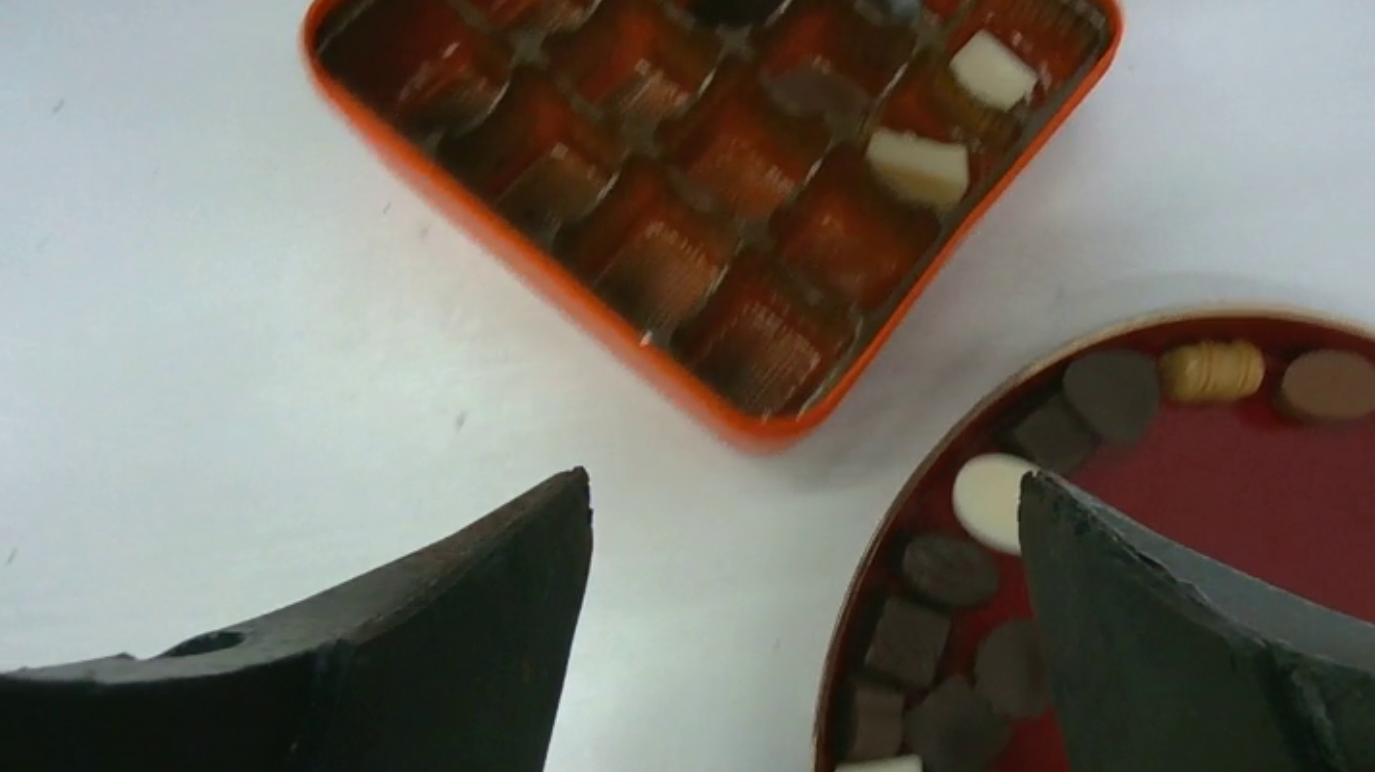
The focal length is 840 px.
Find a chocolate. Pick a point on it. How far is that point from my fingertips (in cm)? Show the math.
Where the fingertips would meet: at (801, 487), depth ~ 15.0 cm
Chocolate: at (959, 732), depth ~ 25.4 cm
Ahead = object depth - fingertip depth = 25.4 - 15.0 = 10.4 cm
Right of the fingertips ~ 4.7 cm
Down from the fingertips ~ 8.7 cm
Straight-line distance = sqrt(ahead**2 + right**2 + down**2) = sqrt(10.4**2 + 4.7**2 + 8.7**2) = 14.4 cm
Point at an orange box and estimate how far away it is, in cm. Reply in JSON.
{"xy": [630, 97], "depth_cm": 27.8}
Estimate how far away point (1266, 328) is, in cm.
28.7
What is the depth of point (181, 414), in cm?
26.1
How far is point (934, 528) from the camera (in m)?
0.271
